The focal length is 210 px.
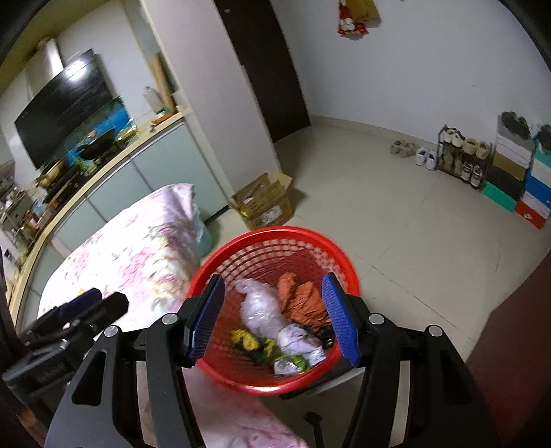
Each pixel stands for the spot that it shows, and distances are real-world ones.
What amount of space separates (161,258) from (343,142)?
72.42 inches

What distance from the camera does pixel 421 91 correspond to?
3.358 ft

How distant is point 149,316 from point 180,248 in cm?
14.6

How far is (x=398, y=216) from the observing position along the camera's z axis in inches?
40.18

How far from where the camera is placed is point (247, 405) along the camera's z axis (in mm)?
171

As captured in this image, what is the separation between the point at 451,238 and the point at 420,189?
412 millimetres

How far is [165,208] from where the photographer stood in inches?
16.23

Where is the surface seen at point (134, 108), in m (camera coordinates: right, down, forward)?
(-1.082, -0.915, 1.189)

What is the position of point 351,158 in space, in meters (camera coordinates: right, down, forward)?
(0.614, -0.534, 1.526)

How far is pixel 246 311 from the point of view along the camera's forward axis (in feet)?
0.96

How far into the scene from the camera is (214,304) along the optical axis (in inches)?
3.88

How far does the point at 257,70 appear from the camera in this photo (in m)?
1.63

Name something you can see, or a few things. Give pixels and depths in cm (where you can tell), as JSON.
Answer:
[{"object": "cardboard box", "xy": [265, 201], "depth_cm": 111.0}, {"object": "shoe rack", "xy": [461, 157]}]

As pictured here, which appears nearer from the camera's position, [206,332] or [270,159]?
[206,332]

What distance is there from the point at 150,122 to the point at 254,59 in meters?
1.12

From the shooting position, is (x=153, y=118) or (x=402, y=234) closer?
(x=402, y=234)

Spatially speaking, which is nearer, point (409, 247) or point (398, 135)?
point (409, 247)

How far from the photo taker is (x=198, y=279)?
10.28 inches
